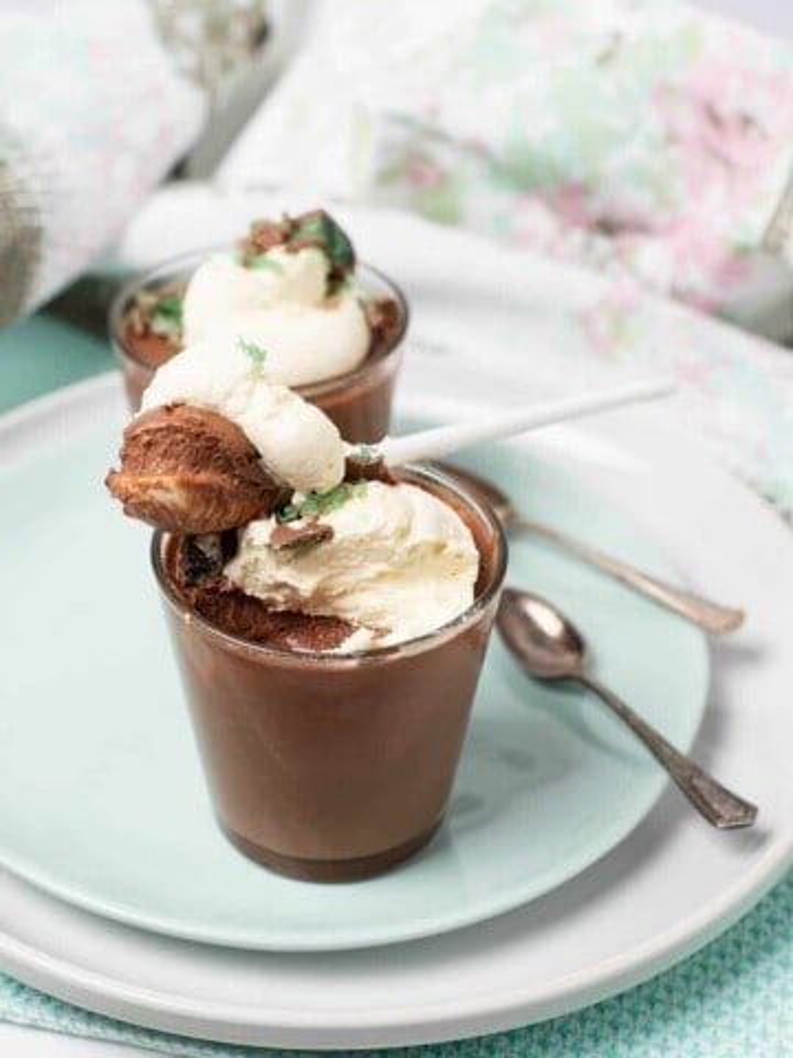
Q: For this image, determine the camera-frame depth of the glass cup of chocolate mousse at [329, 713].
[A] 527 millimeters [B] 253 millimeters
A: [A]
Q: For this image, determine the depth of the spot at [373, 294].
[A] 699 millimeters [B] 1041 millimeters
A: [A]
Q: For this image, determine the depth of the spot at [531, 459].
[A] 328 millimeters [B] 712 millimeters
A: [B]
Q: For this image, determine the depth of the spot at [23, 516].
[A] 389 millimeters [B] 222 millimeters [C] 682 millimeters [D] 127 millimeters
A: [C]
